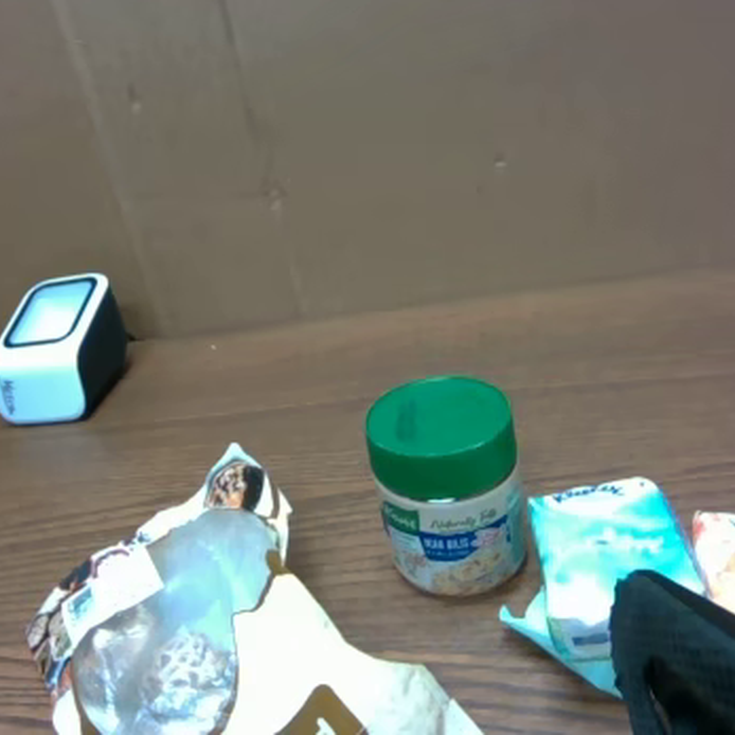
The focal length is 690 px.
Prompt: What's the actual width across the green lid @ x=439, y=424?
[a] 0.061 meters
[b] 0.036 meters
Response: [a] 0.061 meters

